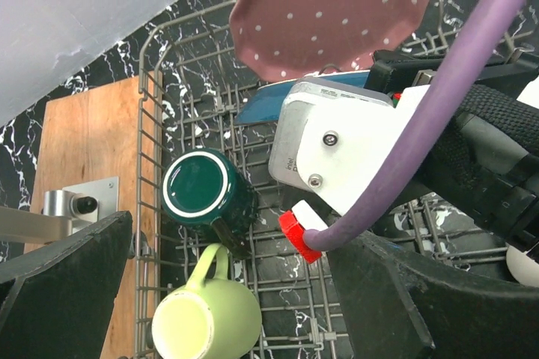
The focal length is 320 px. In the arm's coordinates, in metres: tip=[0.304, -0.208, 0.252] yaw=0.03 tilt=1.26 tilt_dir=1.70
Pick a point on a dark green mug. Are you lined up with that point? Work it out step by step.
Dark green mug: pixel (209, 194)
Spot straight below the gripper: (293, 269)
Offset right in the picture: about -0.062 m
Offset up in the picture: about 0.063 m
Picture right, in the arm's axes = (cos(yaw), sin(yaw)) = (cos(0.03), sin(0.03)) = (1.000, 0.030)
Picture up, in the arm's axes = (-sin(yaw), cos(yaw)) = (-0.030, 1.000)
Move = offset right * picture right + offset up * picture up = -0.062 * (1.000, 0.030) + 0.063 * (-0.030, 1.000) = (-0.064, 0.061) m
Goal = tip + move = (0.304, -0.208) + (-0.064, 0.061) = (0.240, -0.147) m
Distance to move = sqrt((-0.064)^2 + 0.061^2) = 0.088 m
Lined up (within 0.02 m)? 0.088 >= 0.02, so no
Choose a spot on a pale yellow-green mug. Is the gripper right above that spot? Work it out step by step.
Pale yellow-green mug: pixel (207, 315)
Spot straight below the gripper: (293, 269)
Offset right in the picture: about -0.055 m
Offset up in the picture: about -0.044 m
Picture right, in the arm's axes = (cos(yaw), sin(yaw)) = (cos(0.03), sin(0.03)) = (1.000, 0.030)
Picture up, in the arm's axes = (-sin(yaw), cos(yaw)) = (-0.030, 1.000)
Move = offset right * picture right + offset up * picture up = -0.055 * (1.000, 0.030) + (-0.044) * (-0.030, 1.000) = (-0.054, -0.046) m
Goal = tip + move = (0.304, -0.208) + (-0.054, -0.046) = (0.250, -0.254) m
Distance to move = sqrt((-0.054)^2 + (-0.046)^2) = 0.071 m
Lined up (within 0.02 m)? 0.071 >= 0.02, so no
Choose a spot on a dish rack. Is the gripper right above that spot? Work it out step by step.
Dish rack: pixel (192, 106)
Spot straight below the gripper: (293, 269)
Offset right in the picture: about -0.128 m
Offset up in the picture: about 0.234 m
Picture right, in the arm's axes = (cos(yaw), sin(yaw)) = (cos(0.03), sin(0.03)) = (1.000, 0.030)
Picture up, in the arm's axes = (-sin(yaw), cos(yaw)) = (-0.030, 1.000)
Move = offset right * picture right + offset up * picture up = -0.128 * (1.000, 0.030) + 0.234 * (-0.030, 1.000) = (-0.135, 0.230) m
Goal = tip + move = (0.304, -0.208) + (-0.135, 0.230) = (0.169, 0.022) m
Distance to move = sqrt((-0.135)^2 + 0.230^2) = 0.267 m
Lined up (within 0.02 m)? 0.267 >= 0.02, so no
